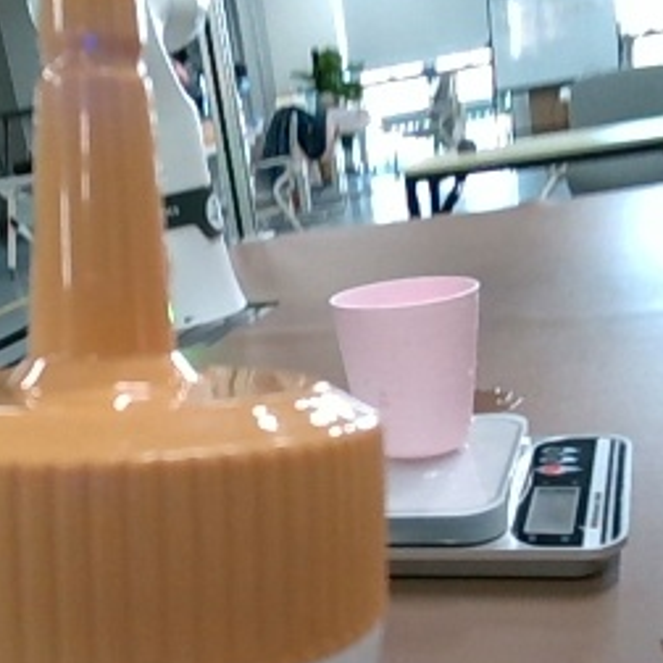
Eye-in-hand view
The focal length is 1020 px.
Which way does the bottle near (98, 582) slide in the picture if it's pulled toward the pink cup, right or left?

right

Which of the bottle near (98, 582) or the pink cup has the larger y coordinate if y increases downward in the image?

the bottle

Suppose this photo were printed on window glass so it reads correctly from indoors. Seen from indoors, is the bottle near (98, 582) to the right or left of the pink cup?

left

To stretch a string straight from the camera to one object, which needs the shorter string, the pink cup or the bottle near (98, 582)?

the bottle

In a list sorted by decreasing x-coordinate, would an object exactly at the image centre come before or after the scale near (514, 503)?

after

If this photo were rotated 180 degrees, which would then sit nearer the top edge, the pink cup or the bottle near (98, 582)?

the bottle

